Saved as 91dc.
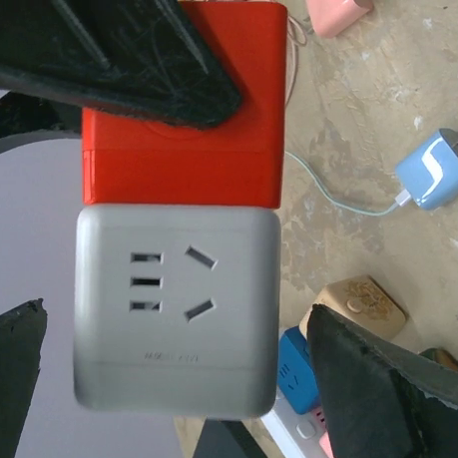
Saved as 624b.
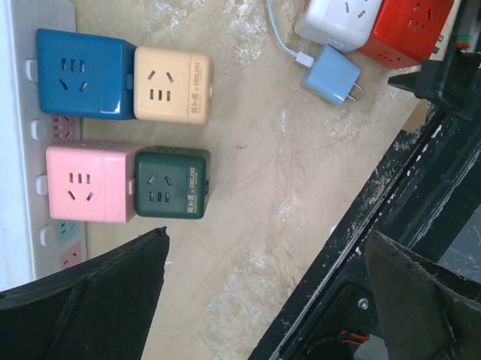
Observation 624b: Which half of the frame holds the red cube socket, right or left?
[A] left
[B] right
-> B
